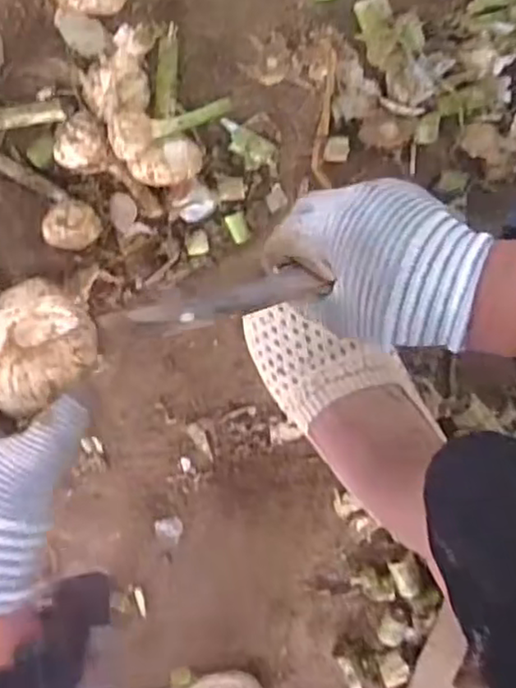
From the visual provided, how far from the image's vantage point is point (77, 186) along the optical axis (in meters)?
0.481

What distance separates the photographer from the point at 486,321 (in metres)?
0.333

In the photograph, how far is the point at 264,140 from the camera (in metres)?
0.480

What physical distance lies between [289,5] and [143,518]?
1.420 ft

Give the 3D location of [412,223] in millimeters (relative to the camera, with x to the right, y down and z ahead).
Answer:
(78, -64, 339)

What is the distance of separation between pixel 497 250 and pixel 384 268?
2.34 inches

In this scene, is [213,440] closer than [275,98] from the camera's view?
No

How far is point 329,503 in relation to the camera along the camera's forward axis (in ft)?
1.918

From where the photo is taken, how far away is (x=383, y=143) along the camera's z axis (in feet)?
1.588

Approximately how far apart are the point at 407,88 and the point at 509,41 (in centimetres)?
7.8

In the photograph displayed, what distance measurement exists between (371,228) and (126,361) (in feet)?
0.892

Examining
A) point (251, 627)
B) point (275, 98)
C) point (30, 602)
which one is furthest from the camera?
point (251, 627)

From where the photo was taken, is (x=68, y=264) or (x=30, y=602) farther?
(x=68, y=264)

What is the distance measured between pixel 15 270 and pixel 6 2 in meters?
0.205

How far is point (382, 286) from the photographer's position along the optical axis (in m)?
0.334

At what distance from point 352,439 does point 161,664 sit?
29.1cm

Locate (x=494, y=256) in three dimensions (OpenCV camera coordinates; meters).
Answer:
(0.117, -0.047, 0.338)

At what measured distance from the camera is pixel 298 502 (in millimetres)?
584

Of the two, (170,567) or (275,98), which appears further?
(170,567)

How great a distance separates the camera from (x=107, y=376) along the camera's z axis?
539 mm

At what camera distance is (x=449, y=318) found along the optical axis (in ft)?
1.096

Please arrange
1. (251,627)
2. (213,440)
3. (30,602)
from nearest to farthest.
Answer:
(30,602) < (213,440) < (251,627)

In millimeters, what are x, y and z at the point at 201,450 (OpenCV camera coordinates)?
(-49, 84, 562)
